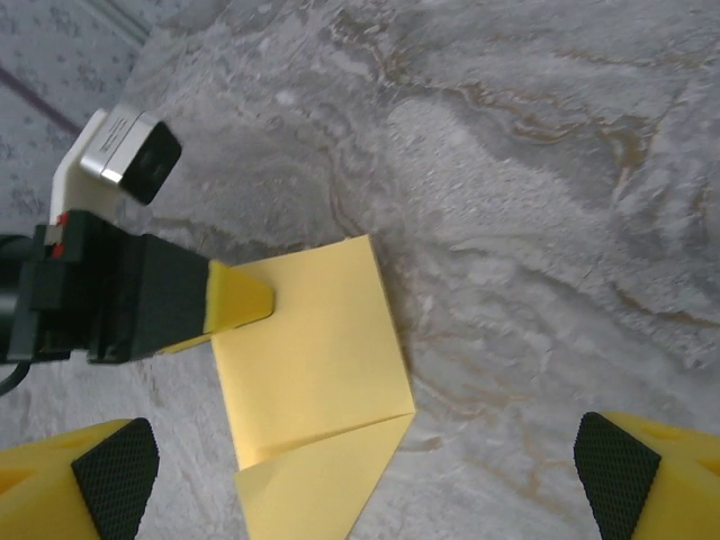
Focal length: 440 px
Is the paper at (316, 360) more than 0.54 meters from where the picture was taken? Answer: no
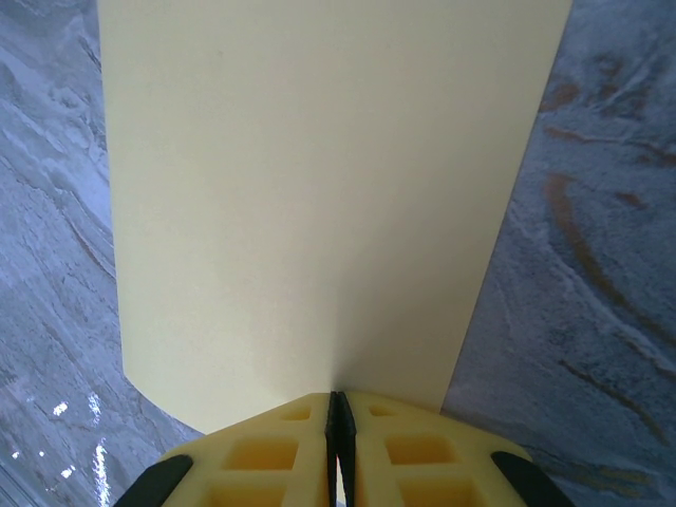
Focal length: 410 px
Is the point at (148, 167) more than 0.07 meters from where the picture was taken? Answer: yes
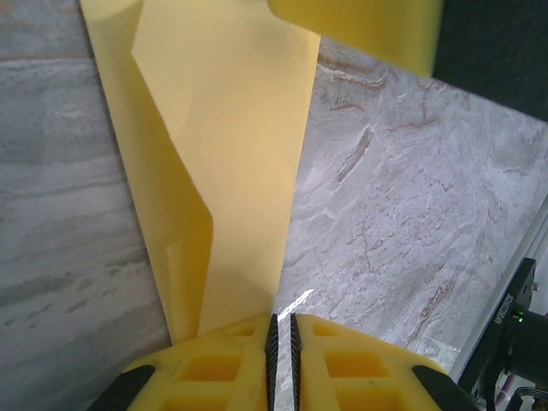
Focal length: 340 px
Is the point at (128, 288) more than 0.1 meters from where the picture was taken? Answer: no
